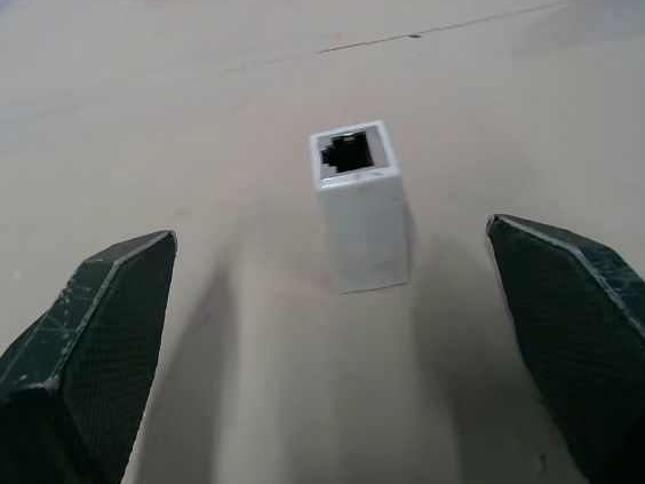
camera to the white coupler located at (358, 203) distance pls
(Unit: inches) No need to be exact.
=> Approximately 4 in
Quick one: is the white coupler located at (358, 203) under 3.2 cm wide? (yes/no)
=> Yes
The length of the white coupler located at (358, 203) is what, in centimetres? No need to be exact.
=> Approximately 4 cm
